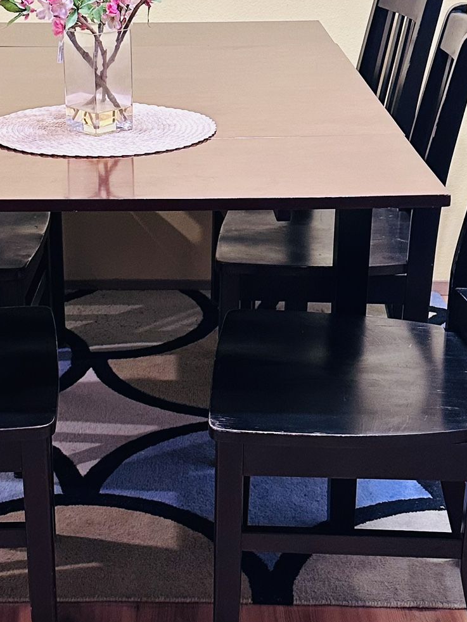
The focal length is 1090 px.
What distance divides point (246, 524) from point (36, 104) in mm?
842

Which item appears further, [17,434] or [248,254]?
[248,254]

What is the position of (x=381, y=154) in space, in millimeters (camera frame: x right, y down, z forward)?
(216, -229, 1633)

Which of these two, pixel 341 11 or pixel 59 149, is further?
pixel 341 11

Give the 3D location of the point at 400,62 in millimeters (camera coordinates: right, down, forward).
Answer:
(363, -544, 2439)

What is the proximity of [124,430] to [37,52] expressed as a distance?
88 cm

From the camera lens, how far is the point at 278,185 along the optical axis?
1477 millimetres

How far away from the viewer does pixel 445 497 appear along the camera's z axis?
2040mm

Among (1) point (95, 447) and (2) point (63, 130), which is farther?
(1) point (95, 447)

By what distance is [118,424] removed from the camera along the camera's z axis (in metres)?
2.38

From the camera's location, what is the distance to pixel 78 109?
5.83 feet

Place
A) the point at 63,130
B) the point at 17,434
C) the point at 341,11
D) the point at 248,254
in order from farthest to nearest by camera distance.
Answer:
the point at 341,11 → the point at 248,254 → the point at 63,130 → the point at 17,434

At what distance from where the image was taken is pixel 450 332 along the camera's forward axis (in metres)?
1.78

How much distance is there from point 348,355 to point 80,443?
819mm

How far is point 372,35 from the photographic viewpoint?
110 inches

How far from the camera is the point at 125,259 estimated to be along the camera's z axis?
10.6 feet

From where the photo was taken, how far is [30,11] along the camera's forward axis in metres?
1.70

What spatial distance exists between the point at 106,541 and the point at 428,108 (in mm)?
1063

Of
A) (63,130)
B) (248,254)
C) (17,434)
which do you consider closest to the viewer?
(17,434)

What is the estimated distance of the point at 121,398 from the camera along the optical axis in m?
2.50

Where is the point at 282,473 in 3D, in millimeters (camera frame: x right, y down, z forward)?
(66, 223, 1505)

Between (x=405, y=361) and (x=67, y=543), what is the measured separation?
2.33ft

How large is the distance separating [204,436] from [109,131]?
82 centimetres
